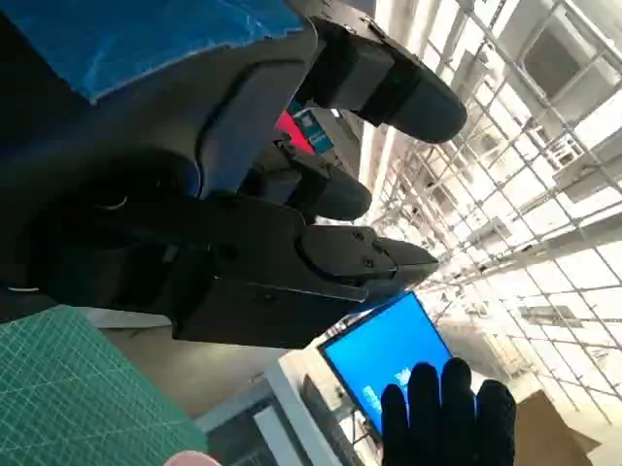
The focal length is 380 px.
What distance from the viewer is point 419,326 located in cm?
111.0

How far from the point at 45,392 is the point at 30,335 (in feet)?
0.18

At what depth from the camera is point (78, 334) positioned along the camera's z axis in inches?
16.05

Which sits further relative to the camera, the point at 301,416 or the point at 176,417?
the point at 301,416

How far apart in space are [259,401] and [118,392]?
28.15 inches

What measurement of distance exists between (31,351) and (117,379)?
4.40 inches

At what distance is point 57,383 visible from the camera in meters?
0.34

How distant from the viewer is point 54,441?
309 mm

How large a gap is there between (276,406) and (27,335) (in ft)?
2.61

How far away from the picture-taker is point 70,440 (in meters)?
0.32

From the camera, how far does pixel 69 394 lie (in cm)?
34.9

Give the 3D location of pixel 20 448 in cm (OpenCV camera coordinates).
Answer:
(-21.3, 15.7, 28.0)

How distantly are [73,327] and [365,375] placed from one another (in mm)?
869

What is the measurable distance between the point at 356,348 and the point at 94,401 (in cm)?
81.2

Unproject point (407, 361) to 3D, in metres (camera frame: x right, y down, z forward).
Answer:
(0.288, 0.371, 1.117)

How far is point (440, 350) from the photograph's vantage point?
112.9 cm

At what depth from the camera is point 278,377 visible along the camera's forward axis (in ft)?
3.34

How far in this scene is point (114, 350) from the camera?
1.477 feet

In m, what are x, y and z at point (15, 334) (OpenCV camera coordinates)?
(-0.257, 0.087, 0.329)
